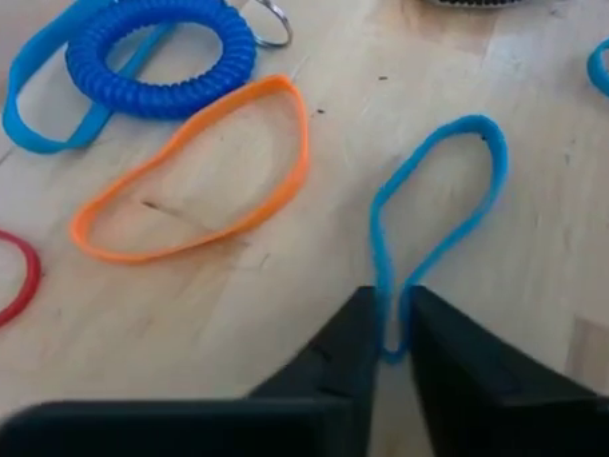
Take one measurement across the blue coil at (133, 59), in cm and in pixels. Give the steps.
Physical span ≈ 5.3 cm
Edges: (66, 59), (254, 59)
Apparent span = 254 − 66 = 188 px
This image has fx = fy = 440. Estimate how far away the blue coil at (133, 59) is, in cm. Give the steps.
Depth = focal length × physical span / apparent span = 440 × 5.3 / 188 = 12.4 cm
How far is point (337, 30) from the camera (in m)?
0.14
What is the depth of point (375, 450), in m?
0.09
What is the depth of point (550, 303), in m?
0.11
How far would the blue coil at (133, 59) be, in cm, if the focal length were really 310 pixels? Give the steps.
Depth = focal length × physical span / apparent span = 310 × 5.3 / 188 = 8.7 cm
